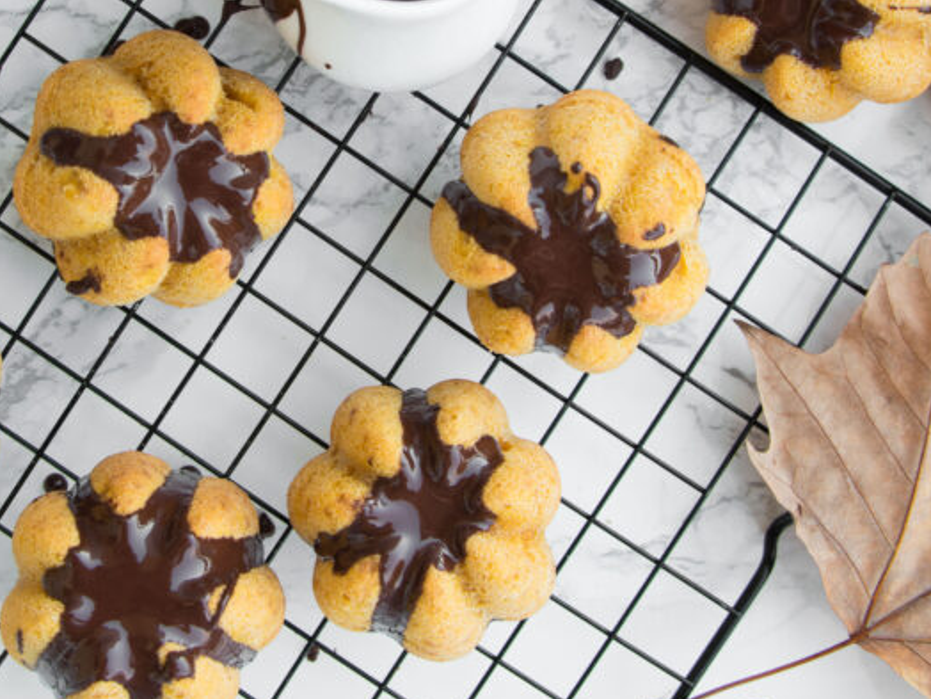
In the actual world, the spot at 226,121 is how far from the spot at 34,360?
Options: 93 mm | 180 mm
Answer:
93 mm
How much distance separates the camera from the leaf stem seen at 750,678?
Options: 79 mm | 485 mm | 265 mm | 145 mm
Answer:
485 mm
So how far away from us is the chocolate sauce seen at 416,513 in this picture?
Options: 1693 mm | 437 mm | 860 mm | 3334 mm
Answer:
437 mm
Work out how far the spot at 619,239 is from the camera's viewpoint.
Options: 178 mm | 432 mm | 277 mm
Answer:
432 mm
